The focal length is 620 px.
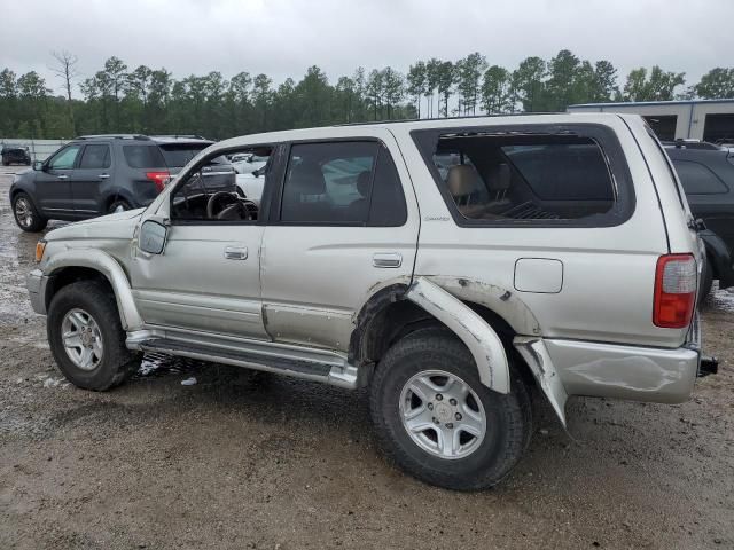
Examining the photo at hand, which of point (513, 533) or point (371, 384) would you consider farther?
point (371, 384)

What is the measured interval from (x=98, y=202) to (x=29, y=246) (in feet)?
5.42

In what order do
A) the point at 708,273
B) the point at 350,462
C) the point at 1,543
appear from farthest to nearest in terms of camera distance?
the point at 708,273 > the point at 350,462 > the point at 1,543

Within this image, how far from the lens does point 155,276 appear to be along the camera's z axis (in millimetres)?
4207

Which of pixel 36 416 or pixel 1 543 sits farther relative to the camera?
pixel 36 416

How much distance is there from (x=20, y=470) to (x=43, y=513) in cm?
55

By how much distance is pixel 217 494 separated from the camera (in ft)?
10.7

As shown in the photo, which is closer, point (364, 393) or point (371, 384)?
point (371, 384)

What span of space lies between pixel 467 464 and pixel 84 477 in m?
2.09

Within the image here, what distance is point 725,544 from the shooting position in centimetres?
283

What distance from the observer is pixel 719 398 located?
446 cm

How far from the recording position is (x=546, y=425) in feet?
13.4

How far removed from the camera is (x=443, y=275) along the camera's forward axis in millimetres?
3197

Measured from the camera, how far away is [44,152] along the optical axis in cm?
5547

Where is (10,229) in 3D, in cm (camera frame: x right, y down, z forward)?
(-739, -94, 1295)

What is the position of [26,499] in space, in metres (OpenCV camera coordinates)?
(-1.77, 1.17, 3.24)

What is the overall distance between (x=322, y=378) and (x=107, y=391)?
6.57 ft

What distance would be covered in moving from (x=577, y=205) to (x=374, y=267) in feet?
5.88

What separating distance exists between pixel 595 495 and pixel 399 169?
2009 millimetres

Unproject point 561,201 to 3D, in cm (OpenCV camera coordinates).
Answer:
(138, -52, 442)

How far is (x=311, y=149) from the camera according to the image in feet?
12.4

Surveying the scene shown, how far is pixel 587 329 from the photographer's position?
2912mm

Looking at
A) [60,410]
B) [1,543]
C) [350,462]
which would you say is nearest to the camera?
[1,543]
